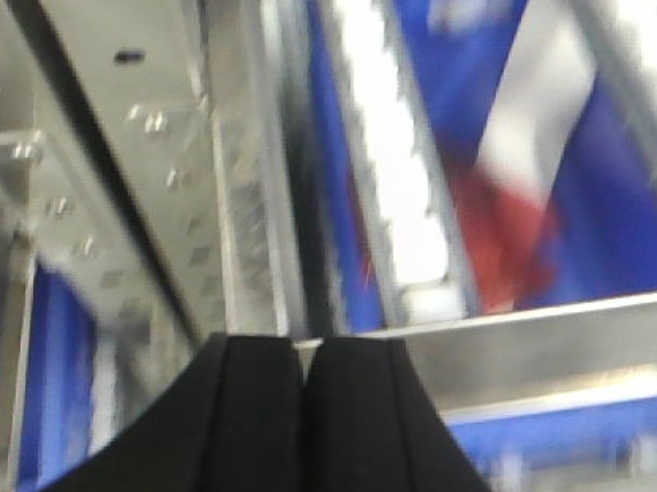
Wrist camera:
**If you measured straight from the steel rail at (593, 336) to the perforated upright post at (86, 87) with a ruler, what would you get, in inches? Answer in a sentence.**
A straight line from the steel rail at (593, 336) to the perforated upright post at (86, 87) would be 9.0 in long.

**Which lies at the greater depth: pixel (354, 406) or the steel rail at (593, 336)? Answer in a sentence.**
Of pixel (354, 406) and the steel rail at (593, 336), the one sitting further away is the steel rail at (593, 336).

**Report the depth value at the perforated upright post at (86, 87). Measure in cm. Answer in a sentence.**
Measured from the camera, the perforated upright post at (86, 87) is 31.2 cm away.

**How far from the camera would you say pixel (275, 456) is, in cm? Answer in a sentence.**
Pixel (275, 456) sits 9.1 cm from the camera.

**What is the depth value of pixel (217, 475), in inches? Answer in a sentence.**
Seen from the camera, pixel (217, 475) lies at a depth of 3.4 in.

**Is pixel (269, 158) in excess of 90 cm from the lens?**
no

